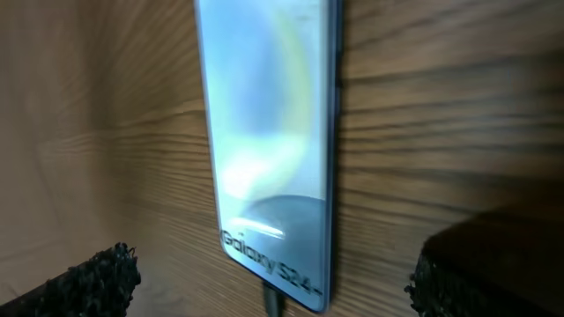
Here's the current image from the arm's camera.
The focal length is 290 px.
* **fingertip offset to the phone at (270, 40):** 0.3 cm to the left / 6.7 cm up / 4.5 cm forward
